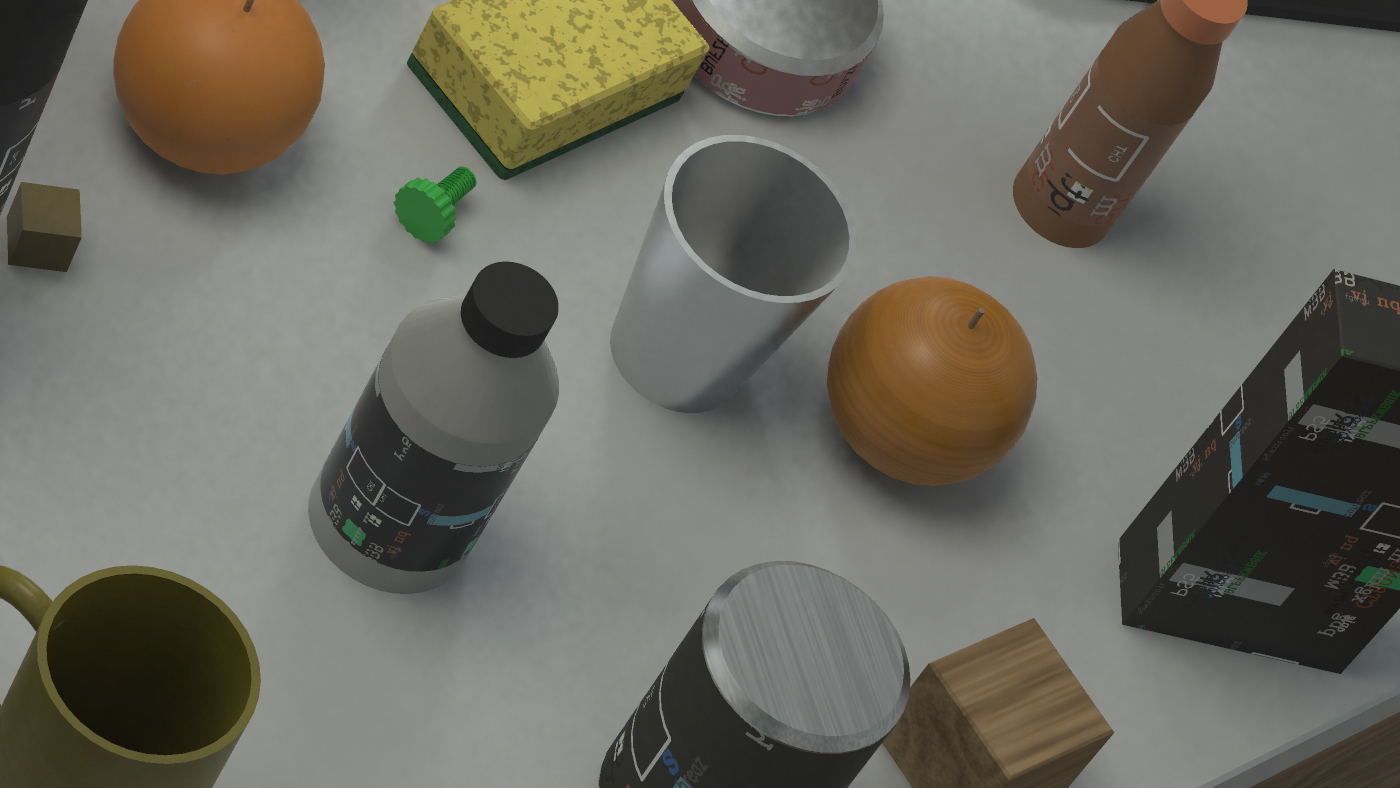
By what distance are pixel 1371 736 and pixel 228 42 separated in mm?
1145

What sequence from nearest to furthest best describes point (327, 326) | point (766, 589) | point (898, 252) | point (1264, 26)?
1. point (766, 589)
2. point (327, 326)
3. point (898, 252)
4. point (1264, 26)

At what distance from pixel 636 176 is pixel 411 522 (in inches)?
9.36

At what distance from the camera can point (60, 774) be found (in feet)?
4.635

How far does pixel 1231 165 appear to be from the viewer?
187.8cm

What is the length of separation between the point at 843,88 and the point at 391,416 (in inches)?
13.06

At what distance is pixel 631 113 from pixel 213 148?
0.191 meters

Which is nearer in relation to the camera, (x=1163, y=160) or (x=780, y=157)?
(x=780, y=157)

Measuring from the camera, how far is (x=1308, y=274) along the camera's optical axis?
1858 mm

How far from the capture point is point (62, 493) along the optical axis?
1578 millimetres

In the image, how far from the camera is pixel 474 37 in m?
1.719

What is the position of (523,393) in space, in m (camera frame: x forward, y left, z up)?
(1.532, 0.059, 0.000)

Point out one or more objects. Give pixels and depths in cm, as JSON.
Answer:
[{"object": "bottle", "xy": [439, 433], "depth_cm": 153.1}, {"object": "block", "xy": [998, 718], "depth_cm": 160.4}]

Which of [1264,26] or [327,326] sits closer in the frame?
[327,326]

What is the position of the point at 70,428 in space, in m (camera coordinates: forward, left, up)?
(1.595, 0.219, -0.012)

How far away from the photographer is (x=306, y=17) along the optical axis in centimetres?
165.9

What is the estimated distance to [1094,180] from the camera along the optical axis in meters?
1.785

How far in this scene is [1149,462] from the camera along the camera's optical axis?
1.769 m
